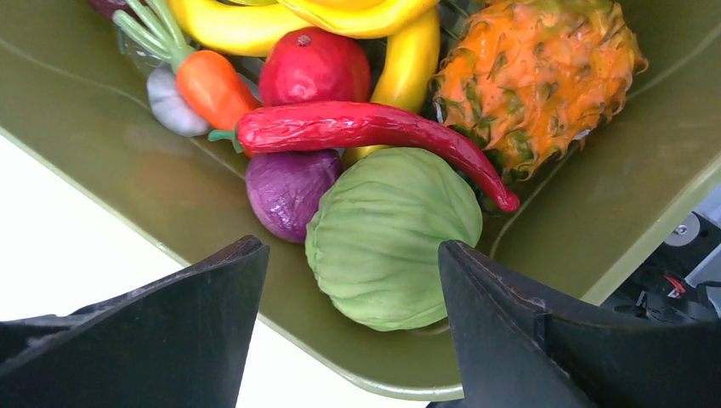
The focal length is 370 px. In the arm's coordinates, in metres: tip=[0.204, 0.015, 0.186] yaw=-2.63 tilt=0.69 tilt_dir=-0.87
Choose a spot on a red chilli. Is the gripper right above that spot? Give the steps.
Red chilli: at (366, 127)
Where the gripper would land: (359, 232)
Offset right in the image ≈ -0.002 m
Offset up in the image ≈ 0.048 m
Image right, in the arm's axes = (cos(yaw), sin(yaw)) = (cos(-2.63), sin(-2.63)) = (-0.872, -0.490)
Image up, in the arm's axes = (-sin(yaw), cos(yaw)) = (0.490, -0.872)
Move = offset right · image right + offset up · image up = -0.002 · (-0.872, -0.490) + 0.048 · (0.490, -0.872) = (0.025, -0.041) m
Goal = tip + move = (0.204, 0.015) + (0.025, -0.041) = (0.229, -0.026) m
Distance to move = √(0.025² + (-0.041)²) = 0.048 m
Lined up (within 0.02 m)? 0.048 ≥ 0.02, so no
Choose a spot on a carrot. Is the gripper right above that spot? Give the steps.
Carrot: at (208, 82)
Where the gripper would land: (359, 232)
Offset right in the image ≈ -0.115 m
Offset up in the image ≈ 0.077 m
Image right, in the arm's axes = (cos(yaw), sin(yaw)) = (cos(-2.63), sin(-2.63)) = (-0.872, -0.490)
Image up, in the arm's axes = (-sin(yaw), cos(yaw)) = (0.490, -0.872)
Move = offset right · image right + offset up · image up = -0.115 · (-0.872, -0.490) + 0.077 · (0.490, -0.872) = (0.138, -0.011) m
Goal = tip + move = (0.204, 0.015) + (0.138, -0.011) = (0.342, 0.004) m
Distance to move = √(0.138² + (-0.011)²) = 0.138 m
Lined up (within 0.02 m)? 0.138 ≥ 0.02, so no
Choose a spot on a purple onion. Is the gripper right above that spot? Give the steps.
Purple onion: at (289, 190)
Where the gripper would land: (359, 232)
Offset right in the image ≈ -0.045 m
Offset up in the image ≈ 0.012 m
Image right, in the arm's axes = (cos(yaw), sin(yaw)) = (cos(-2.63), sin(-2.63)) = (-0.872, -0.490)
Image up, in the arm's axes = (-sin(yaw), cos(yaw)) = (0.490, -0.872)
Move = offset right · image right + offset up · image up = -0.045 · (-0.872, -0.490) + 0.012 · (0.490, -0.872) = (0.045, 0.012) m
Goal = tip + move = (0.204, 0.015) + (0.045, 0.012) = (0.249, 0.027) m
Distance to move = √(0.045² + 0.012²) = 0.047 m
Lined up (within 0.02 m)? 0.047 ≥ 0.02, so no
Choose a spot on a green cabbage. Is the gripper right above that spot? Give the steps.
Green cabbage: at (396, 238)
Where the gripper would land: (359, 232)
Offset right in the image ≈ 0.017 m
Offset up in the image ≈ -0.002 m
Image right, in the arm's axes = (cos(yaw), sin(yaw)) = (cos(-2.63), sin(-2.63)) = (-0.872, -0.490)
Image up, in the arm's axes = (-sin(yaw), cos(yaw)) = (0.490, -0.872)
Move = offset right · image right + offset up · image up = 0.017 · (-0.872, -0.490) + (-0.002) · (0.490, -0.872) = (-0.016, -0.007) m
Goal = tip + move = (0.204, 0.015) + (-0.016, -0.007) = (0.188, 0.008) m
Distance to move = √((-0.016)² + (-0.007)²) = 0.017 m
Lined up (within 0.02 m)? 0.017 < 0.02, so yes
